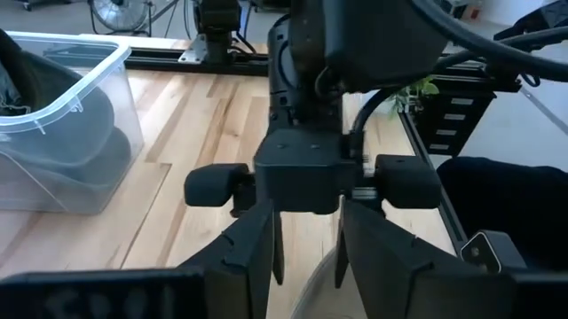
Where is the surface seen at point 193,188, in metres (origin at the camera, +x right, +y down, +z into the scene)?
(-0.069, 0.019, 0.213)

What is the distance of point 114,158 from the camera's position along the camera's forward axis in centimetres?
35.9

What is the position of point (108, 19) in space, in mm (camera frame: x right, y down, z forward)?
(-1740, -1395, 2781)

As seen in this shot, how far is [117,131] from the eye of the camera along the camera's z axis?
359 millimetres

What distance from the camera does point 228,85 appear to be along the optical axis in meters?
0.58

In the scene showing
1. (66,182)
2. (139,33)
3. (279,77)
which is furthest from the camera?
(139,33)

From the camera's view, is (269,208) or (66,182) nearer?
(269,208)

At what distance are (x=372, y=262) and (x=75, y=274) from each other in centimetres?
6.8

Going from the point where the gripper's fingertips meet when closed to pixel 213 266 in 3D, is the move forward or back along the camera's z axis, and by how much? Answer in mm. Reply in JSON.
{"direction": "back", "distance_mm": 50}

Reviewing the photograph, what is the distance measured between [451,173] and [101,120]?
2.163 ft

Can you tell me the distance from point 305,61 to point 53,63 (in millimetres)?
368

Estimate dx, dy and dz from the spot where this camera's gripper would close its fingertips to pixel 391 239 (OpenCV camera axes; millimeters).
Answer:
(17, 1, -36)

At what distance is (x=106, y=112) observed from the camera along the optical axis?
326 millimetres

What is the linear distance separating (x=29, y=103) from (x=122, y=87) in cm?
10.8

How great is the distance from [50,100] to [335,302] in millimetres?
407

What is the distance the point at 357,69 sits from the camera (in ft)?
0.44

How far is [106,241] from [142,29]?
329.1 cm

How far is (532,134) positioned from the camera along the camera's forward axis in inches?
83.46

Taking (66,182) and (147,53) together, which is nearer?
(66,182)

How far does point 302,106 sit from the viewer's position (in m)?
0.20

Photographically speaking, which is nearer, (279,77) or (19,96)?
(279,77)

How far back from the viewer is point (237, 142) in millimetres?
450

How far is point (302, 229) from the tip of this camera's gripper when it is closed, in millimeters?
235

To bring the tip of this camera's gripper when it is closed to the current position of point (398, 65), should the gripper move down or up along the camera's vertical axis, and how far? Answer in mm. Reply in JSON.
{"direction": "up", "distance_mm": 66}

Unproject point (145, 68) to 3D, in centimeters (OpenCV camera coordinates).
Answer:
(-30.2, -20.2, 61.4)

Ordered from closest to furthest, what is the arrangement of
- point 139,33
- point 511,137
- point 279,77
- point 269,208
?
point 269,208 → point 279,77 → point 511,137 → point 139,33

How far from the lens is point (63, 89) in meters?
0.36
